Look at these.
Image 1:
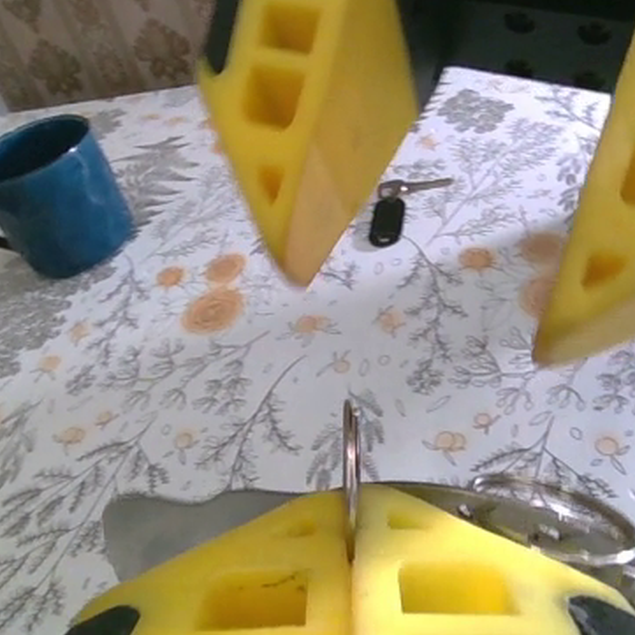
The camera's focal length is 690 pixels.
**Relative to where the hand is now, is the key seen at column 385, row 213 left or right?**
right

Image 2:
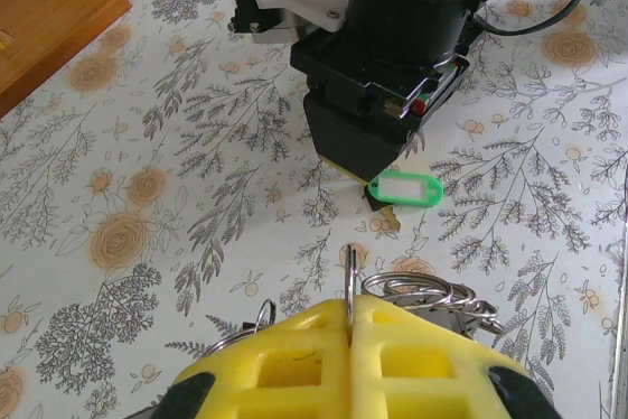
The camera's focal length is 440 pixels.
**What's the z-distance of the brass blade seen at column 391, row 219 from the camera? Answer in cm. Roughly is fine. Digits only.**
28

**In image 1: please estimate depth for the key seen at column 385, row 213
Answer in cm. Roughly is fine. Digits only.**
45

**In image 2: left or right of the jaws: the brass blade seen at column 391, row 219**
right

